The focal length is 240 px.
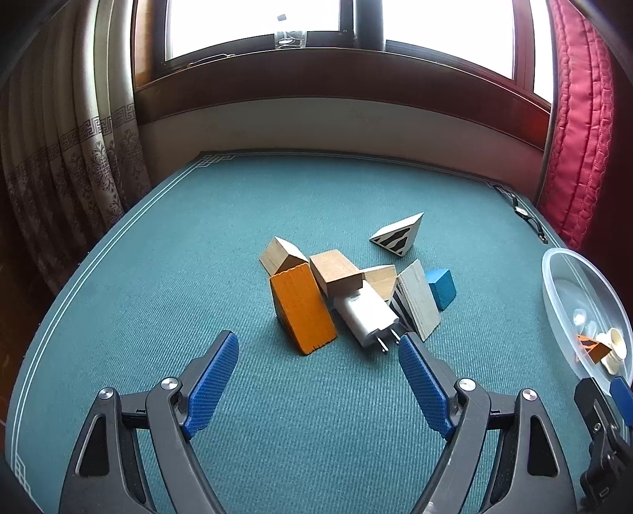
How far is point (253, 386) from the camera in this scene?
0.473 ft

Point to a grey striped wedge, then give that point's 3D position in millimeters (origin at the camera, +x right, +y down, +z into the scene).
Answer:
(419, 299), at (78, 24, 170)

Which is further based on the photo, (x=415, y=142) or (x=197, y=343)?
(x=415, y=142)

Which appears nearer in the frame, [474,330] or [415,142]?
[474,330]

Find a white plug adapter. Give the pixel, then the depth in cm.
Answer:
(366, 314), 16.1 cm

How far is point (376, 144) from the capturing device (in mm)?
458

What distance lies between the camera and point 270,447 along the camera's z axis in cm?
11.4

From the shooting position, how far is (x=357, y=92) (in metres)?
0.388

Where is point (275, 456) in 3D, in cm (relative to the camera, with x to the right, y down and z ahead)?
(-2.4, 11.2, 11.1)

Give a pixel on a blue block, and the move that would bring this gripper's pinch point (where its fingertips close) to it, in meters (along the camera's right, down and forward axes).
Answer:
[442,289], offset (0.110, -0.016, 0.059)

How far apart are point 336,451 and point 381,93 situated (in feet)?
1.779

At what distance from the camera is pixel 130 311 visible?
179 millimetres

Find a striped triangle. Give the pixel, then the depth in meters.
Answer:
[398,235], 0.228 meters

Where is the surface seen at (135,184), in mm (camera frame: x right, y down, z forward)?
(-502, -229, 509)

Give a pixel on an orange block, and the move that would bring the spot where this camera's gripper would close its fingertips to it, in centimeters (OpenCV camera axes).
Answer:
[304, 310], offset (-0.8, -0.5, 3.3)

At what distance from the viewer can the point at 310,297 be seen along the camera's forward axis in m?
0.166

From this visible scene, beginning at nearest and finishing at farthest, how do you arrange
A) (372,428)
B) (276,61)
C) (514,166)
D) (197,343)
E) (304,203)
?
(372,428) < (197,343) < (304,203) < (276,61) < (514,166)

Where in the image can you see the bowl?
[554,301]

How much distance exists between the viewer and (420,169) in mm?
428

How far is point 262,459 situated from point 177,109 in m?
0.662

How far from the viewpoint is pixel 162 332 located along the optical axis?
0.168m

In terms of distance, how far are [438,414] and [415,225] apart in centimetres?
18.8

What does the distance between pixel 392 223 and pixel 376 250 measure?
40 mm
